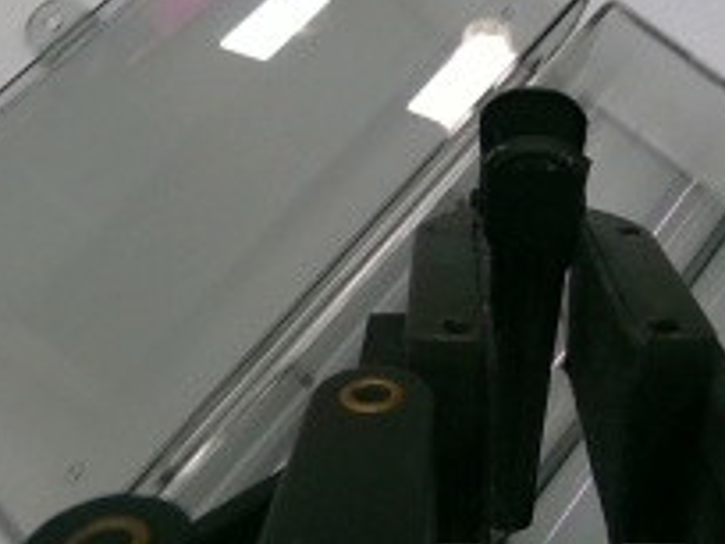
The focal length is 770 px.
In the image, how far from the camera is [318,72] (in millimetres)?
232

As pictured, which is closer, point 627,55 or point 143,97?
point 627,55

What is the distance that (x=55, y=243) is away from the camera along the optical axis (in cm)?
22.1

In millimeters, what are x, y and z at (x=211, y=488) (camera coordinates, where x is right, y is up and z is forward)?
(-37, -54, 201)

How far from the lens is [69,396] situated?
0.211 meters

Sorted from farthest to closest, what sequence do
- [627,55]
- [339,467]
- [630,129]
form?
1. [630,129]
2. [627,55]
3. [339,467]

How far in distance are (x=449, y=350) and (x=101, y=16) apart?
8.03 inches

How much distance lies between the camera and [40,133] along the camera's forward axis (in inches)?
9.03

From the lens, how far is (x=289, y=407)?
0.206 m

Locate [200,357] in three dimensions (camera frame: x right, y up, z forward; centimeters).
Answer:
(-4.2, -2.2, 21.3)

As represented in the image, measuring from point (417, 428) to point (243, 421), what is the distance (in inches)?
5.75

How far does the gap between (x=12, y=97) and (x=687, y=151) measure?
0.197 m

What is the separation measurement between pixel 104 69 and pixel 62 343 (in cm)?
8.1

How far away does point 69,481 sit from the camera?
206 mm

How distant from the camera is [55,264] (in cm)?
22.0

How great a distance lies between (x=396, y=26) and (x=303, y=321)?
9.6 cm

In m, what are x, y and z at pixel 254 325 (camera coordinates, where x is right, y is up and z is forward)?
(-0.029, -0.014, 0.214)

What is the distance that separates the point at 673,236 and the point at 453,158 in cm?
6.8

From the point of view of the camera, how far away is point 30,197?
225 mm

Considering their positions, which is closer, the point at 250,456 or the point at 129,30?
the point at 250,456

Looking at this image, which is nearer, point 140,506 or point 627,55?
point 140,506

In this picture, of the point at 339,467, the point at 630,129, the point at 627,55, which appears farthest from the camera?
the point at 630,129

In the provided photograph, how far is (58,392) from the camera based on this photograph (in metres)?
0.212
